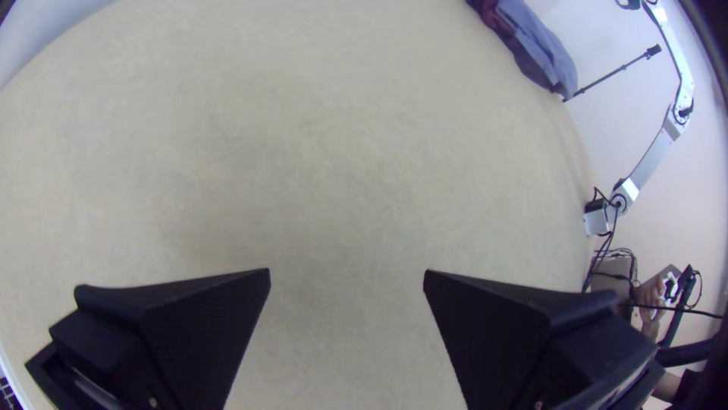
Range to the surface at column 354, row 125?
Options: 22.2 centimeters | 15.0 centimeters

22.2 centimeters

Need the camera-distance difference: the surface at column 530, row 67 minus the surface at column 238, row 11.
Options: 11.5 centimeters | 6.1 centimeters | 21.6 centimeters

21.6 centimeters

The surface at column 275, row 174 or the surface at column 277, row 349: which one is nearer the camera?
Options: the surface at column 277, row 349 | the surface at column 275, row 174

the surface at column 277, row 349

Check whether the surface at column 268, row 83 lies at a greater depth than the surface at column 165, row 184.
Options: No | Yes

Yes

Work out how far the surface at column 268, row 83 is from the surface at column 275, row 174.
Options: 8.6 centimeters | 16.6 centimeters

8.6 centimeters

